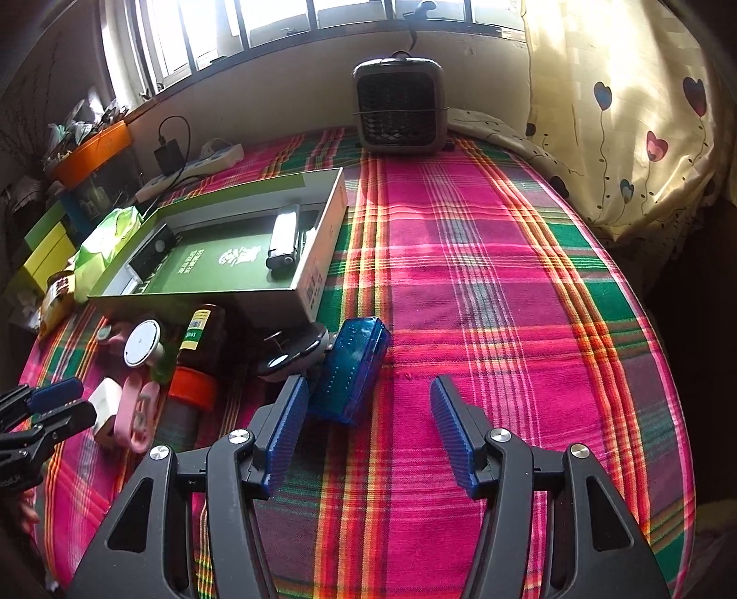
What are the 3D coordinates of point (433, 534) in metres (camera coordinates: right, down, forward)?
(0.028, 0.093, 0.088)

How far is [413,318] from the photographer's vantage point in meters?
0.161

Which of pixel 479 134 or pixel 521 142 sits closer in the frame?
pixel 521 142

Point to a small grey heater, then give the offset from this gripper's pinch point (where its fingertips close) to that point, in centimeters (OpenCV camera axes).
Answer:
[399, 111], offset (3.8, -27.3, 14.8)

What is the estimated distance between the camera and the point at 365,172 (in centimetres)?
30.0

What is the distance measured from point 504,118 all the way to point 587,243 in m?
0.376

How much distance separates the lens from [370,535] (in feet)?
0.298

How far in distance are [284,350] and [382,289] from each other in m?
0.075

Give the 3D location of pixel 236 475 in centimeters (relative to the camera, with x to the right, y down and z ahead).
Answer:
(-3.4, 4.4, 5.9)

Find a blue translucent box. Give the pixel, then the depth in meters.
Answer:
[353,369], 0.123 meters

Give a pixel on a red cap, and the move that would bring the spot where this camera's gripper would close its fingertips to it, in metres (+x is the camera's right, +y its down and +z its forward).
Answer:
(193,389), offset (-0.088, 0.003, -0.010)

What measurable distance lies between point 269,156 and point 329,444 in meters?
0.453

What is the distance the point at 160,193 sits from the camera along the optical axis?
0.404 metres

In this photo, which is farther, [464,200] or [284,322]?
[464,200]

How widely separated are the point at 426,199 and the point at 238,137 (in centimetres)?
48.5

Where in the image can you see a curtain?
(622,115)

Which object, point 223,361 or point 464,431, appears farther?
point 223,361

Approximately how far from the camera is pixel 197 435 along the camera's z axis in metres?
0.127

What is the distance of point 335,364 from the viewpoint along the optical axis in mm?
127

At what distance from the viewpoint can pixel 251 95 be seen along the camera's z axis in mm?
413

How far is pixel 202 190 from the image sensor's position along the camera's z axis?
0.356m

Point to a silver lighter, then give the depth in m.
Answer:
(283, 240), 0.208 m
